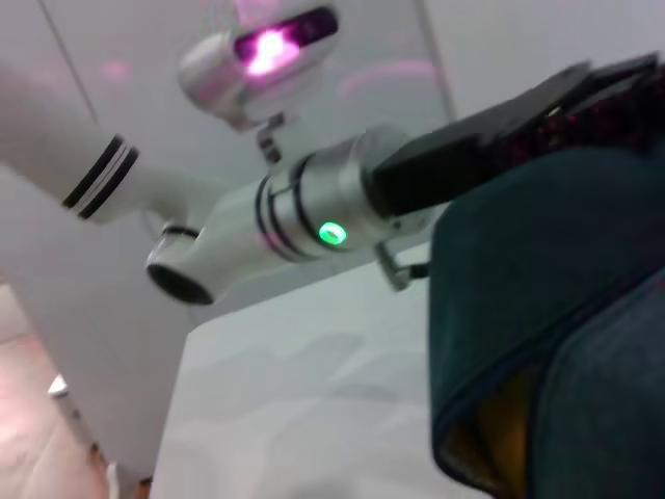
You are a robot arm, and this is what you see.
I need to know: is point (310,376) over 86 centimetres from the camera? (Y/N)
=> N.
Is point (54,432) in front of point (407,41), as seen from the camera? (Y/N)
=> N.
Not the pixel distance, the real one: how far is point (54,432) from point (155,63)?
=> Around 136.1 centimetres.
